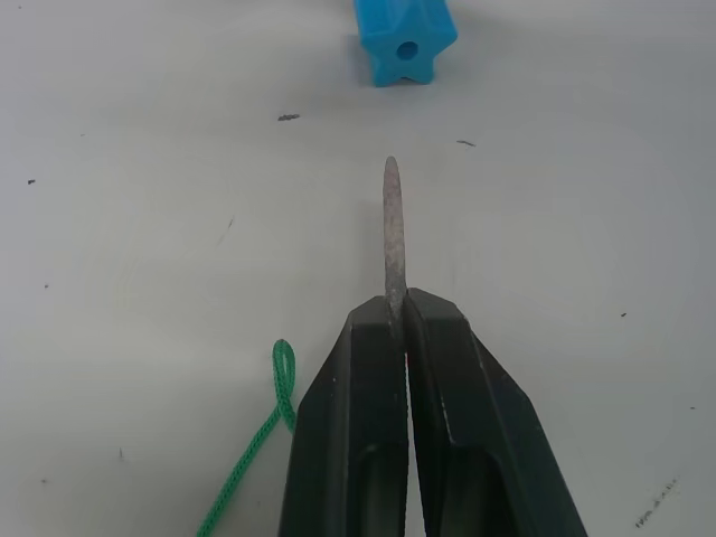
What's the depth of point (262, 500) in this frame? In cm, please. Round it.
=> about 10 centimetres
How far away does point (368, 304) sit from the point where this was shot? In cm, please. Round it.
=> about 9 centimetres
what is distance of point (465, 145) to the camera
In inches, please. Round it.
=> about 6 inches
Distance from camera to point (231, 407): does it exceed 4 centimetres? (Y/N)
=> Y
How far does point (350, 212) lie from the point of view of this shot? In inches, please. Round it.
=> about 5 inches
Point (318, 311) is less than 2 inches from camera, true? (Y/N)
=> N
